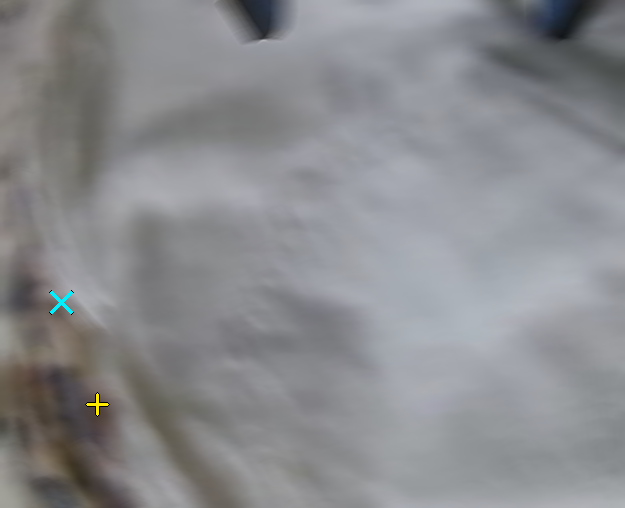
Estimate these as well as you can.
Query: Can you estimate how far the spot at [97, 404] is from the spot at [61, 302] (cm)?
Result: 7 centimetres.
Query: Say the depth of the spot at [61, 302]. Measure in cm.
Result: 24 centimetres.
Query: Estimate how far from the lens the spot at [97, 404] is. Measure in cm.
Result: 21 centimetres.
